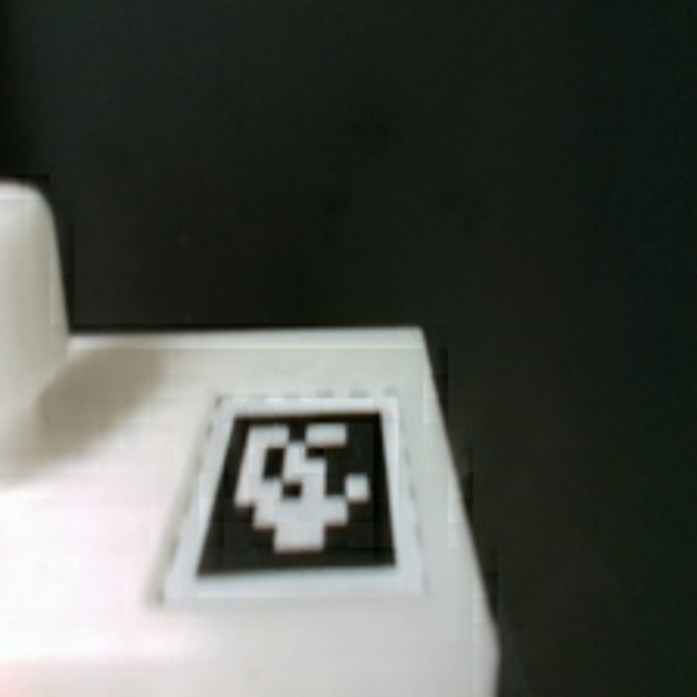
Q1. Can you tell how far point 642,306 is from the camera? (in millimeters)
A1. 134

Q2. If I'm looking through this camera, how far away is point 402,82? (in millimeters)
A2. 121

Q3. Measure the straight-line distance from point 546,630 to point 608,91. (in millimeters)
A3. 93

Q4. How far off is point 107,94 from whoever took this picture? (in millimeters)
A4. 121

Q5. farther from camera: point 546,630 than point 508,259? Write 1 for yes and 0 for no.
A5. 1

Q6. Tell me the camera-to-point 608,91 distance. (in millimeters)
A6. 122

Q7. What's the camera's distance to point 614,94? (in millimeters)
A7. 122

